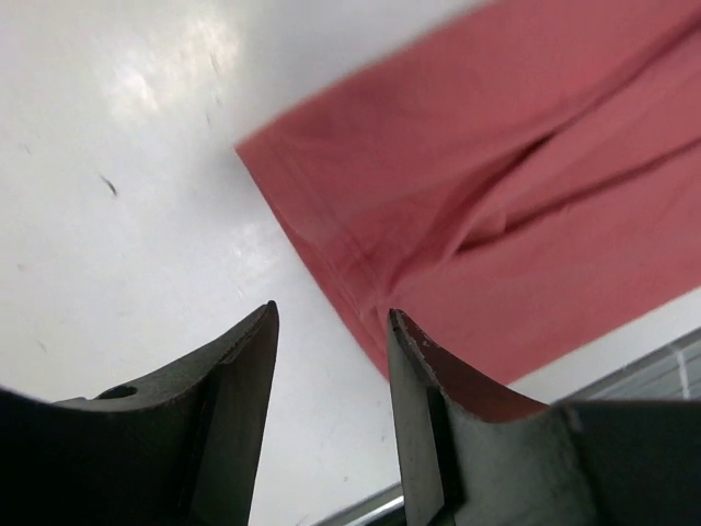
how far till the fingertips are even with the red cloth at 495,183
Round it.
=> 11 centimeters.
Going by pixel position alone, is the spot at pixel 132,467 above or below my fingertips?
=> Below.
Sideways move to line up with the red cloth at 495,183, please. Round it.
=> 9 centimeters to the right.
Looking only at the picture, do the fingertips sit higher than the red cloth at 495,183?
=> No.
